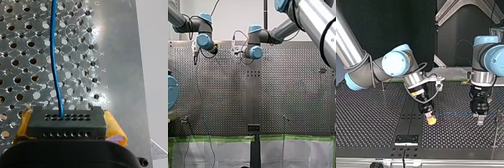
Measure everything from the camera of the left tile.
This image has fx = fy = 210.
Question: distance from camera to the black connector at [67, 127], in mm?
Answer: About 102 millimetres.

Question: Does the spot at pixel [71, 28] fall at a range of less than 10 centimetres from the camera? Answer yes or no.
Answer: no

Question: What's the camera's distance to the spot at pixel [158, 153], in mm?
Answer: That's 288 millimetres.

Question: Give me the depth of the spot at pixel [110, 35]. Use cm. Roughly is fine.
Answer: Depth: 26 centimetres.

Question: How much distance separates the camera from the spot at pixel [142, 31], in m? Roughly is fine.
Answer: Maybe 0.28 metres.

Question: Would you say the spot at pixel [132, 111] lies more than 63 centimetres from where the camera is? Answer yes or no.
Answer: no

